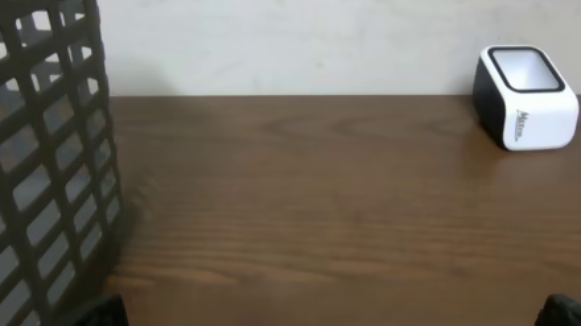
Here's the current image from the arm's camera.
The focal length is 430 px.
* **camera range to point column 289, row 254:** 35.0 centimetres
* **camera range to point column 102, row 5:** 56.5 centimetres
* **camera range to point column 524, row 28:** 55.5 centimetres
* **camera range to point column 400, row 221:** 37.8 centimetres
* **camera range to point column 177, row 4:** 55.9 centimetres
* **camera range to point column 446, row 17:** 55.2 centimetres
